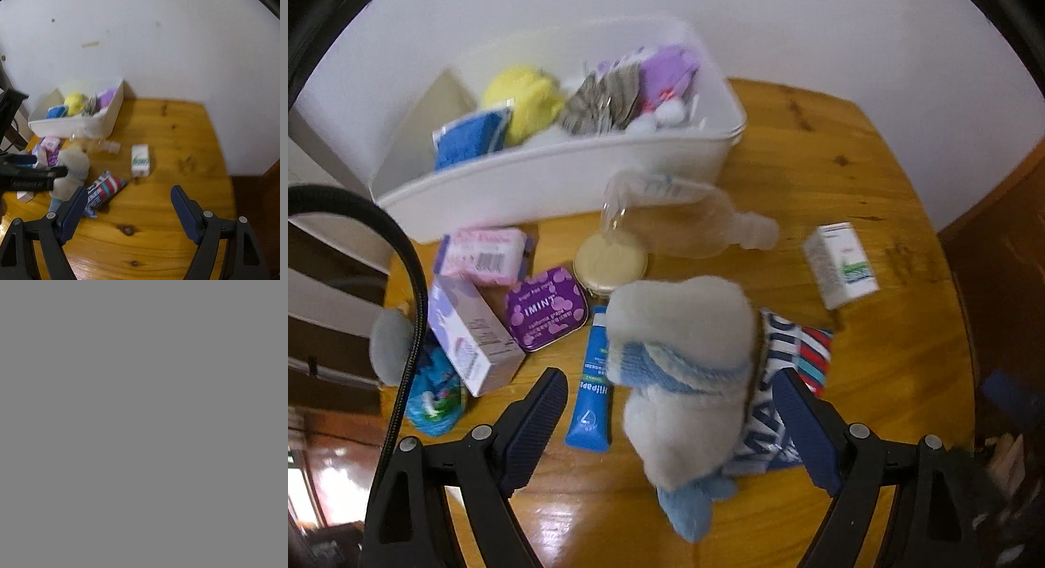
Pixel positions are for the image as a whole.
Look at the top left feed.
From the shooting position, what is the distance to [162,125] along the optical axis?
0.39 m

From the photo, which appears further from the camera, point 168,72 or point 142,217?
point 168,72

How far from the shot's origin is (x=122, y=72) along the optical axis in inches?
18.16

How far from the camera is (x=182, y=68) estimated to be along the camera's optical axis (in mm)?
425

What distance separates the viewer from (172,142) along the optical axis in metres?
0.34

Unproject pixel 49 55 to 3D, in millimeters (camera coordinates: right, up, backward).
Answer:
(-370, 378, -388)

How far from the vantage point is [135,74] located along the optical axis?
465 millimetres

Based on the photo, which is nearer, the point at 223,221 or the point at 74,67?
the point at 223,221

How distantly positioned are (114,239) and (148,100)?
451 mm

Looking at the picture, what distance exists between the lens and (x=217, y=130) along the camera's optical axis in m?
0.60

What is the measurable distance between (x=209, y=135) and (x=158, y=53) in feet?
1.05

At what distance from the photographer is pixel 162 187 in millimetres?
265

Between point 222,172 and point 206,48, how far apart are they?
1.335 ft

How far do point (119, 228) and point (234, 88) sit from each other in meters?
0.63

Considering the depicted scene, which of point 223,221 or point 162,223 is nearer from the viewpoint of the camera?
point 223,221

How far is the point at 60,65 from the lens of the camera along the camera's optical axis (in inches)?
16.98

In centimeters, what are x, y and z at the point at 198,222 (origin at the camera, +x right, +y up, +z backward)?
(3.7, -4.9, -6.4)

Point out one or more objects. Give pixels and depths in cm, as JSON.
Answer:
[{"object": "small white box", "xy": [140, 160], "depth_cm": 27.4}]
